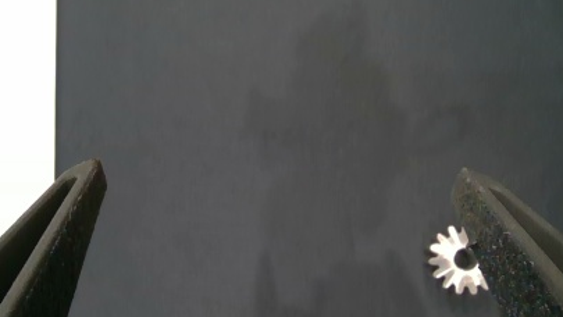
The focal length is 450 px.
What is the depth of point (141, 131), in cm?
43.3
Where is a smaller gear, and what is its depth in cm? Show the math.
Location: (456, 264)
Edge pixels: (441, 233), (464, 289)
Size in the image = sqrt((464 - 441)**2 + (289 - 233)**2) = 61 px
Actual size ~ 4.3 cm
Distance from the camera = focal length * actual size / size in the image = 450 * 4.3 / 61 = 31.7 cm
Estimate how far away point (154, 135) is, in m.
0.429
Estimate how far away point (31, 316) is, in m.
0.079
